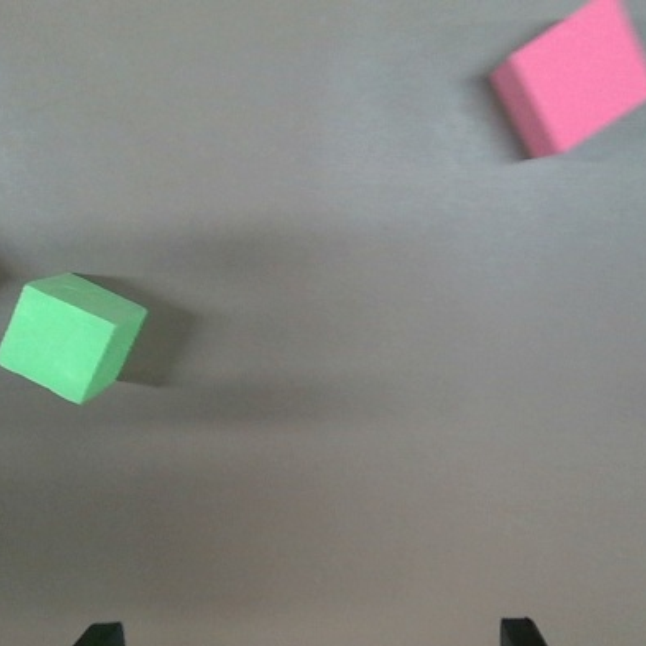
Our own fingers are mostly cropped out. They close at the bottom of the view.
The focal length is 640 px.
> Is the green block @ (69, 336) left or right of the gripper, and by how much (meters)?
left 0.166 meters
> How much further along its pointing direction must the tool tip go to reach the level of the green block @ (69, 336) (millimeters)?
~241 millimeters
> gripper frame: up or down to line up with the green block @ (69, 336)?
up
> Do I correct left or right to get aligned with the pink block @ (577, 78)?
right
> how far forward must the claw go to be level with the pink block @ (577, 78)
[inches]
~8.0 inches
